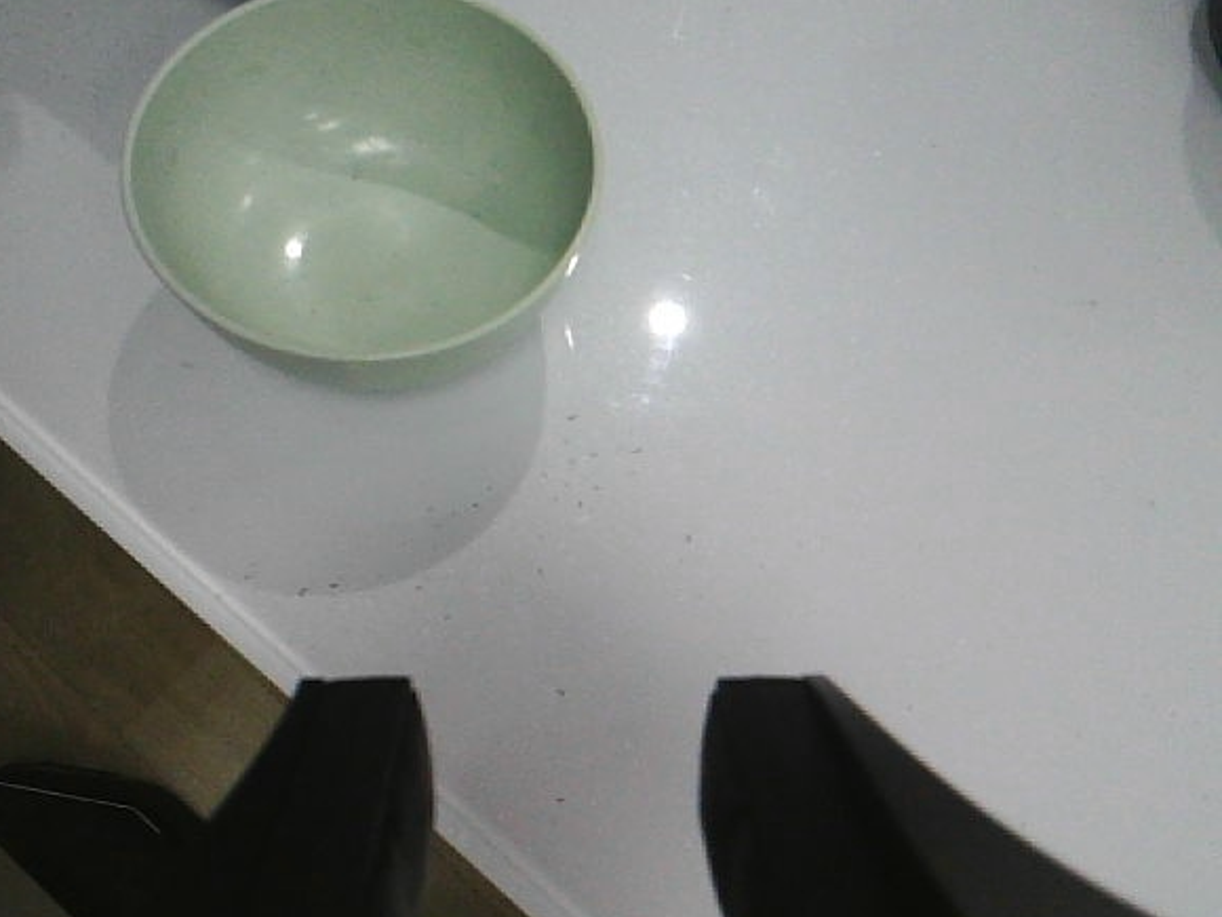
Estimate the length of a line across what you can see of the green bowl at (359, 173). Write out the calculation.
Actual span ≈ 12.7 cm
Opposite edges: (123, 179), (595, 179)
Span in pixels = 595 − 123 = 472 px
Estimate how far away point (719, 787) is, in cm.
10.2
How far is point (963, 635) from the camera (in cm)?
31.0
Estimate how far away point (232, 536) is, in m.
0.31
